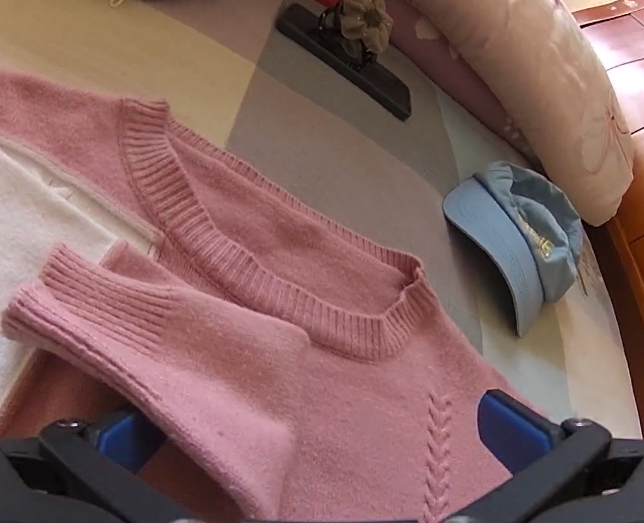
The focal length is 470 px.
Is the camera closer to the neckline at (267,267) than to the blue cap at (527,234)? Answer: Yes
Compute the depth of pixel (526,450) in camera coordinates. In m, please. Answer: About 0.104 m
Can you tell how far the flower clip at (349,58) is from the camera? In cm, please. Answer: About 43.5 cm
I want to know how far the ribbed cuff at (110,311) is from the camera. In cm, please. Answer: About 13.8 cm
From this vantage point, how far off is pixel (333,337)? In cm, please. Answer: About 24.0 cm
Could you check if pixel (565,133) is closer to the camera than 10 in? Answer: No
